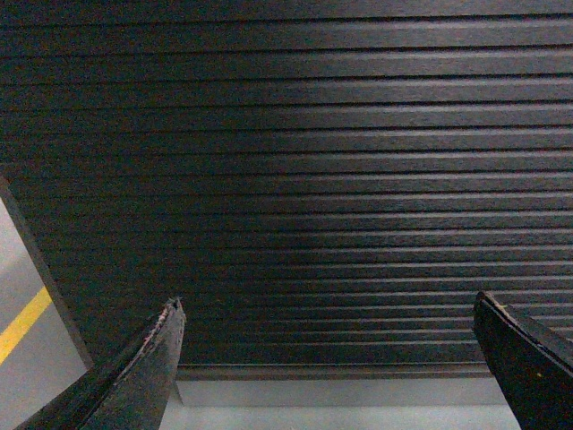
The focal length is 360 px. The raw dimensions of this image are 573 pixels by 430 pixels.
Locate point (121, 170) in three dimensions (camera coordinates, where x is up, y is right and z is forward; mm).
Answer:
(52, -175, 363)

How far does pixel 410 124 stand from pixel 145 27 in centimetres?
24.7

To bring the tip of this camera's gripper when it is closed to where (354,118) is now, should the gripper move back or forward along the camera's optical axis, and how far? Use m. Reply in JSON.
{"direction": "forward", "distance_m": 0.236}

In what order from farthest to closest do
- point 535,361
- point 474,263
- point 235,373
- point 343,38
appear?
1. point 235,373
2. point 474,263
3. point 343,38
4. point 535,361

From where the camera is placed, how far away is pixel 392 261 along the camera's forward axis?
408 mm

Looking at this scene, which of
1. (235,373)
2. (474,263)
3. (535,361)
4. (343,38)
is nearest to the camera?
(535,361)

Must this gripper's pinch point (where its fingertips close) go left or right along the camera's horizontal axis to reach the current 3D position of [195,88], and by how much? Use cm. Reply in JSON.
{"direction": "left", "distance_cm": 9.7}

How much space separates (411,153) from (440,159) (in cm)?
2.9

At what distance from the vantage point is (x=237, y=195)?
14.98 inches

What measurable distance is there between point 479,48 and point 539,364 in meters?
0.32

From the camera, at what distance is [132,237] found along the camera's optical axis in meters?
0.40

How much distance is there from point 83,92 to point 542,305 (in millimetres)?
552

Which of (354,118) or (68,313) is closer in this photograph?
(354,118)

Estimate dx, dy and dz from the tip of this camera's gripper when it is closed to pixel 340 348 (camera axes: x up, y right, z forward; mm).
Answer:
(-155, 56, 406)

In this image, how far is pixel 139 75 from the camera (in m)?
0.32

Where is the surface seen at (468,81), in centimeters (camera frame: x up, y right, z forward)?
(12.7, 15.6, 32.2)

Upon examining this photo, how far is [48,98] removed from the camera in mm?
329

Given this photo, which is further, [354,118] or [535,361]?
[354,118]

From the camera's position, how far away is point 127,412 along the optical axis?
0.237 ft

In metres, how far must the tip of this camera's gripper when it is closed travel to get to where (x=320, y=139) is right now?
0.27

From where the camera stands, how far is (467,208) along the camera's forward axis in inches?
14.96

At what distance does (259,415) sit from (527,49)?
0.60m

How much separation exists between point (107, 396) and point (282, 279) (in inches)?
13.85

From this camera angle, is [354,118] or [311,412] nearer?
[354,118]

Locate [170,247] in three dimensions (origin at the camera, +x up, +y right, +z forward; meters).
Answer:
(-0.029, -0.141, 0.411)

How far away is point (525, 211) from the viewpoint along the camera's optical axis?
383mm

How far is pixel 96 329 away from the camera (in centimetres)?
47.8
